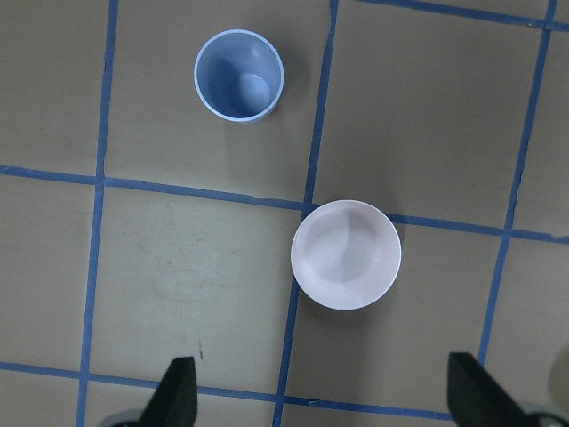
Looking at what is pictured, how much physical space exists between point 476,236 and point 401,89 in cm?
19.4

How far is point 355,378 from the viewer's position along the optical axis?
19.86 inches

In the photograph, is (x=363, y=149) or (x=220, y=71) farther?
(x=363, y=149)

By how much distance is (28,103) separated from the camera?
45.9 centimetres

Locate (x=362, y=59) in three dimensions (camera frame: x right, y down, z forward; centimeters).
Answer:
(8.3, -17.2, 46.1)

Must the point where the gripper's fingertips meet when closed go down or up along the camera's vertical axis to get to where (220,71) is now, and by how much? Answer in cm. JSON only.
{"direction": "up", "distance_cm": 20.3}

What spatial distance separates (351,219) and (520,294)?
231 millimetres

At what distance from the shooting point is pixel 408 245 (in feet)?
1.60

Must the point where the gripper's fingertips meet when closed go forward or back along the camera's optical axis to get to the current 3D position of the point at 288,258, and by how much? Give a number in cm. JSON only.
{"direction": "forward", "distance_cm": 32.5}

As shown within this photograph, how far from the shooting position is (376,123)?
1.540 feet

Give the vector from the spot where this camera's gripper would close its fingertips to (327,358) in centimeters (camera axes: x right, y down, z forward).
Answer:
(3.6, 12.0, 34.0)

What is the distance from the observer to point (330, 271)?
1.593ft

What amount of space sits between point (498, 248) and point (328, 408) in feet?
0.93

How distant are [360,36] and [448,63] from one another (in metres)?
0.10

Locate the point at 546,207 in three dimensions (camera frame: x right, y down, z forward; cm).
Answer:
(30.5, -0.6, 48.5)

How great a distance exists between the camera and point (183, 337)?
19.45 inches

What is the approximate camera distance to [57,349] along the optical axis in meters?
0.49

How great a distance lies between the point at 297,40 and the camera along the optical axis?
1.500ft

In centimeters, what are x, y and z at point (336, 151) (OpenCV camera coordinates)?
(5.5, -7.0, 47.2)

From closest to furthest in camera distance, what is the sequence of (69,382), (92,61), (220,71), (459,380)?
(459,380) < (220,71) < (92,61) < (69,382)

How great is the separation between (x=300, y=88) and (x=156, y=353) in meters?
0.36

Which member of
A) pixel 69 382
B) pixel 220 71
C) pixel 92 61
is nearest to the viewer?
pixel 220 71

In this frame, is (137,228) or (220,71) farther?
(137,228)

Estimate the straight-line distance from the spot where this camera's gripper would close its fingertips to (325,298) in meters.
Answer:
0.32

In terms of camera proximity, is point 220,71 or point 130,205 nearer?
point 220,71

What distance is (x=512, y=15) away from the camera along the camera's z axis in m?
0.46

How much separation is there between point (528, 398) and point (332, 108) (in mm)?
433
